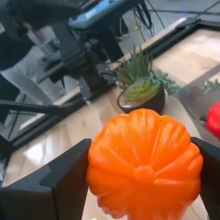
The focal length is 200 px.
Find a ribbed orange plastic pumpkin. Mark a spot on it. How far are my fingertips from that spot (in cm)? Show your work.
Where the fingertips would meet: at (140, 145), depth ≈ 10.9 cm
Ribbed orange plastic pumpkin: at (144, 161), depth ≈ 8.5 cm
Ahead = object depth − fingertip depth = 8.5 − 10.9 = -2.4 cm
Right of the fingertips ≈ -0.1 cm
Down from the fingertips ≈ 0.3 cm
Total distance = √(ahead² + right² + down²) = √((-2.4)² + (-0.1)² + 0.3²) = 2.4 cm
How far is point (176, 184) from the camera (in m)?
0.083
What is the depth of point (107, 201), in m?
0.086
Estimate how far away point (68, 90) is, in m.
0.805
